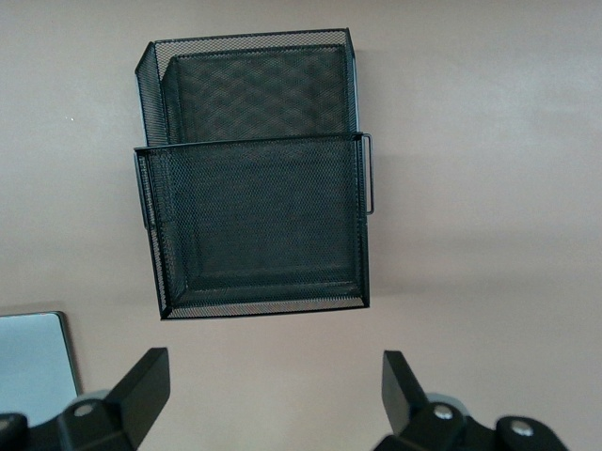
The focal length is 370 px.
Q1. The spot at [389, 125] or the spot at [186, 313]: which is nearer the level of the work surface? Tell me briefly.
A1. Of the spot at [389, 125] and the spot at [186, 313], the spot at [389, 125] is lower.

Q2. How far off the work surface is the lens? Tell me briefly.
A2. The lens's height over the work surface is 0.550 m.

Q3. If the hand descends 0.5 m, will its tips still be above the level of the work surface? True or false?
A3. False.

